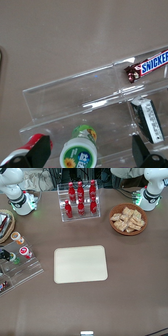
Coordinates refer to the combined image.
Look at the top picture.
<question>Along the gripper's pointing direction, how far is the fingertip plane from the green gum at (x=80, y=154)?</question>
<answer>4 cm in the pointing direction.</answer>
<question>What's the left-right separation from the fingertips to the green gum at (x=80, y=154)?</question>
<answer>Estimate: 2 cm to the left.</answer>
